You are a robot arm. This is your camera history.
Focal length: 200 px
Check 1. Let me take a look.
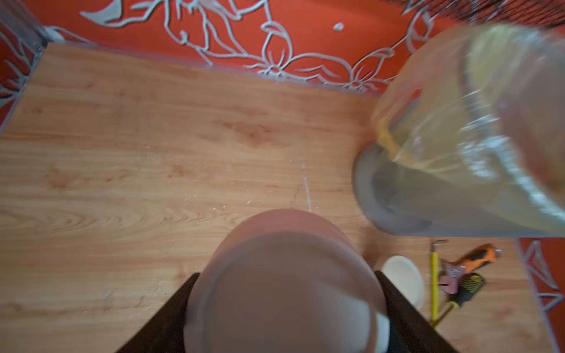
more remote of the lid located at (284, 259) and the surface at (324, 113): surface at (324, 113)
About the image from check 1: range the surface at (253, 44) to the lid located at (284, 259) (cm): 45.9
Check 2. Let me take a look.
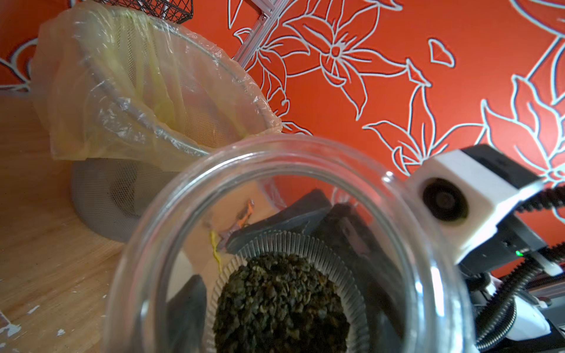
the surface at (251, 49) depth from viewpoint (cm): 71.0
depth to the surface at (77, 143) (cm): 19.0
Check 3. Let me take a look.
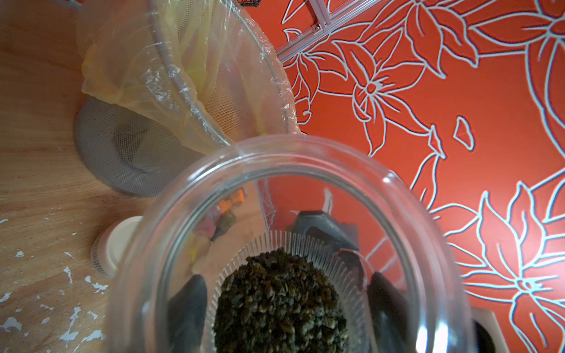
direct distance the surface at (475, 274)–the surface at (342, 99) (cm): 58.6
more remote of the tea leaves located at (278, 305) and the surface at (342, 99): surface at (342, 99)
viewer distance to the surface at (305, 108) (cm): 71.6
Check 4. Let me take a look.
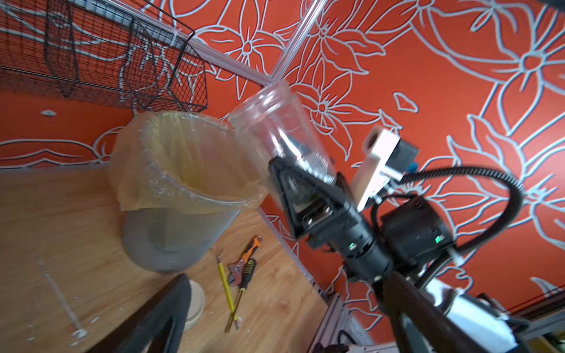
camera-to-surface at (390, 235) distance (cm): 25.6
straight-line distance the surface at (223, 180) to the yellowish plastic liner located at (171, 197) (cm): 26.6
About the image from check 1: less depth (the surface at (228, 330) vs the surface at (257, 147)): surface at (228, 330)
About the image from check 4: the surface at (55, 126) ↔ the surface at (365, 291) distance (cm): 99.9
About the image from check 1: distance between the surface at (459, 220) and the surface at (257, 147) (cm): 37.2
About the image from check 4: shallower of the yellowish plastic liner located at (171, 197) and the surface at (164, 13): yellowish plastic liner located at (171, 197)
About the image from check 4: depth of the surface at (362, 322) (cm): 73.9
